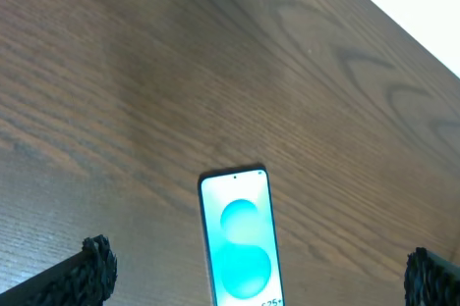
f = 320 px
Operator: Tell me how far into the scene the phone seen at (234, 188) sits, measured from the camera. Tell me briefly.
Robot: Around 32.3 centimetres.
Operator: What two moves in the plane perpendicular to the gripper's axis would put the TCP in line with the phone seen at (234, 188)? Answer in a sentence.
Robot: Move 2.6 centimetres left and 10.0 centimetres down.
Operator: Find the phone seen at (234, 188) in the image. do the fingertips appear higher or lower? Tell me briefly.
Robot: The fingertips are lower in the image.
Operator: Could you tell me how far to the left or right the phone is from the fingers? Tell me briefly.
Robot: Approximately 2.6 centimetres left.
